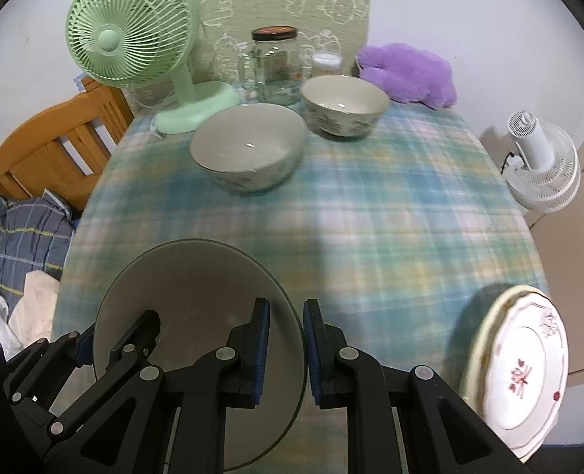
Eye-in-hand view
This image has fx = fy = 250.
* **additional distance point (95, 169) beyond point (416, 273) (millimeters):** 331
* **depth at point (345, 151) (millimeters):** 322
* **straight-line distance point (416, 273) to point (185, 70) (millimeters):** 457
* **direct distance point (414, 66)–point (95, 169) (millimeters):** 879
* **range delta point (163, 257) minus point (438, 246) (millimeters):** -115
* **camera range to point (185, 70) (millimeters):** 321
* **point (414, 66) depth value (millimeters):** 342
